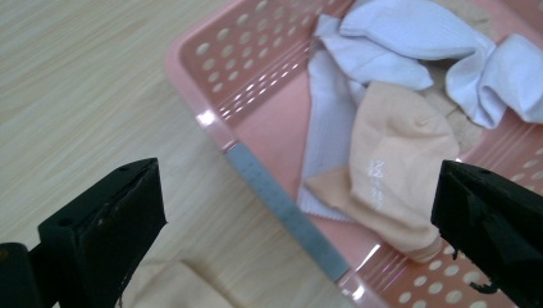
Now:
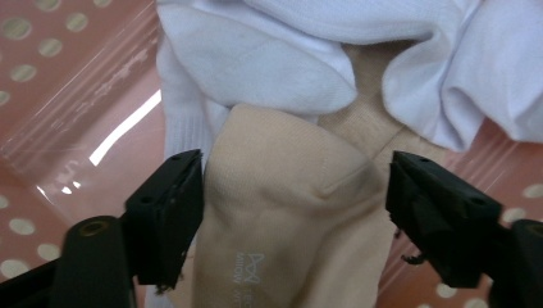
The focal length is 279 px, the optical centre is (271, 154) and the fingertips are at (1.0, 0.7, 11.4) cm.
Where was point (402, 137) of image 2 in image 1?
[456, 114]
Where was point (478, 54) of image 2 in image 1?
[498, 71]
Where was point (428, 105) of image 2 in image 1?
[471, 96]
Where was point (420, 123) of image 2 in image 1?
[467, 106]
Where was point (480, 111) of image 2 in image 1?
[504, 102]
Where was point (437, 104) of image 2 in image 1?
[475, 97]
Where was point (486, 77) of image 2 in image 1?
[505, 84]
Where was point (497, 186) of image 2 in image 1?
[520, 153]
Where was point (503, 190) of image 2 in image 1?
[524, 155]
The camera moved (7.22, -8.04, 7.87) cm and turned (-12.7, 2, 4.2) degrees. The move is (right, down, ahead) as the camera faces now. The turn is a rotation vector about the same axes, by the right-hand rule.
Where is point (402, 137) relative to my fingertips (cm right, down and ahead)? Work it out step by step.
In image 1: (456, 114)
Lens distortion: small
Corrected for the turn = (456, 114) rotated by (12.7, -2, -4.2) degrees = (448, 35)
Parallax in y = 35 − 137 = -102 px
Pixels from centre = 35 − 154 = -119 px
Depth = (focal length × move down − pixels from centre × move ahead) ÷ parallax = (279 × (-8.04) − (-119) × 7.87) ÷ (-102) = (-2243.16 − (-936.53)) ÷ (-102) = -1306.63 ÷ (-102) = 12.8 cm
Right of the camera = (x − centre x) × depth ÷ focal length = (402 − 271) × 12.8 ÷ 279 = 6.0 cm
Down from the camera = (y − centre y) × depth ÷ focal length = (137 − 154) × 12.8 ÷ 279 = -0.8 cm
Offset = (right, down, depth) − fingertips = (6.0, -0.8, 12.8) − (1.0, 0.7, 11.4) = (5.0, -1.5, 1.4) cm
Would the fingertips close on that exact spot? no
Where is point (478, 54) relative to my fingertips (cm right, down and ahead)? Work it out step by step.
In image 1: (498, 71)
Lens distortion: small
Corrected for the turn = (498, 71) rotated by (12.7, -2, -4.2) degrees = (495, -17)
Parallax in y = -17 − 54 = -71 px
Pixels from centre = -17 − 154 = -171 px
Depth = (focal length × move down − pixels from centre × move ahead) ÷ parallax = (279 × (-8.04) − (-171) × 7.87) ÷ (-71) = (-2243.16 − (-1345.77)) ÷ (-71) = -897.39 ÷ (-71) = 12.6 cm
Right of the camera = (x − centre x) × depth ÷ focal length = (478 − 271) × 12.6 ÷ 279 = 9.3 cm
Down from the camera = (y − centre y) × depth ÷ focal length = (54 − 154) × 12.6 ÷ 279 = -4.5 cm
Offset = (right, down, depth) − fingertips = (9.3, -4.5, 12.6) − (1.0, 0.7, 11.4) = (8.3, -5.2, 1.2) cm
Would the fingertips close on that exact spot? no
